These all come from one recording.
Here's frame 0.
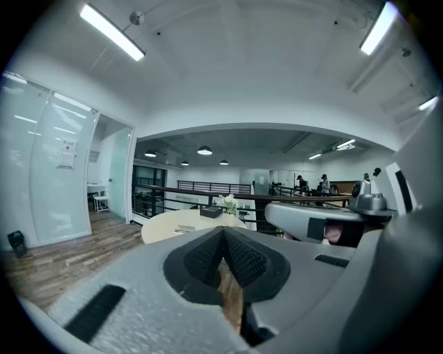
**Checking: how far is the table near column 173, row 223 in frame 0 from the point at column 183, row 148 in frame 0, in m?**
Roughly 5.78 m.

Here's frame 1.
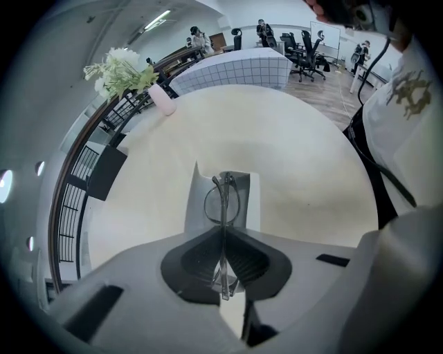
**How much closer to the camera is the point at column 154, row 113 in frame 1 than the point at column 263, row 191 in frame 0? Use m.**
5.76 m.

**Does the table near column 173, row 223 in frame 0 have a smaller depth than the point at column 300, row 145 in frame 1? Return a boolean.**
False

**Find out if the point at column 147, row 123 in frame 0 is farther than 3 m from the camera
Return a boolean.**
False

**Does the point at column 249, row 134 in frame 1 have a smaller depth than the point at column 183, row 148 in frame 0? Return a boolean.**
True

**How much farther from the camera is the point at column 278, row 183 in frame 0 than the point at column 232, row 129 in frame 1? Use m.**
5.73 m.

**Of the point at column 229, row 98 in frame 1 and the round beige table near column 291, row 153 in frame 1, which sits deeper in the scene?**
The point at column 229, row 98 in frame 1.

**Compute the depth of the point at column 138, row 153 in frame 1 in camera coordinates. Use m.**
Roughly 0.29 m.

